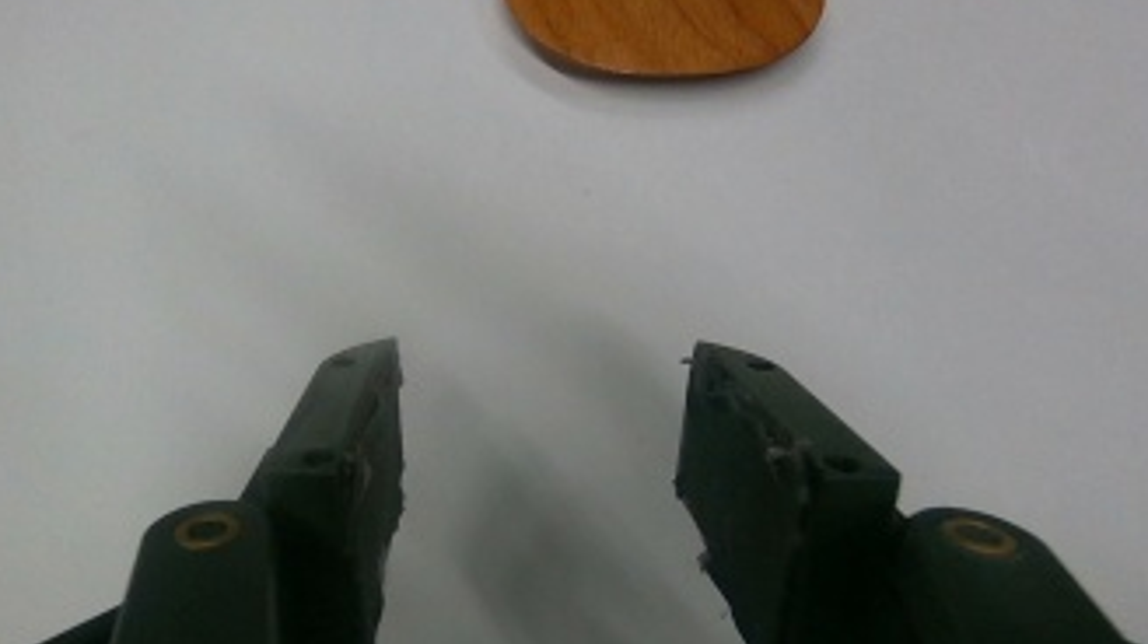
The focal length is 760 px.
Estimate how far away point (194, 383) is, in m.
0.145
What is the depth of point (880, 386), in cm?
14.8
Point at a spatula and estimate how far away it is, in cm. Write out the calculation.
Pixel: (666, 5)
Edge pixels: (512, 15), (820, 15)
Size in the image = 820 - 512 = 308 px
Physical size ≈ 7.2 cm
Depth = focal length × physical size / size in the image = 760 × 7.2 / 308 = 17.8 cm
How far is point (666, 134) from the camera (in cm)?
17.0
